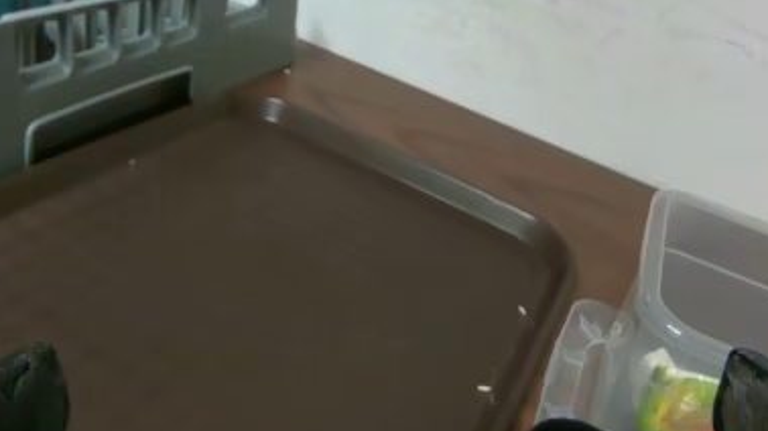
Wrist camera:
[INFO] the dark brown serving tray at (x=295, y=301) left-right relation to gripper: Left.
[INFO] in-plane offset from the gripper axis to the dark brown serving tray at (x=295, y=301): 4.8 cm to the left and 14.6 cm down.
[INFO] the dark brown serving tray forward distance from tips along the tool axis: 22.3 cm.
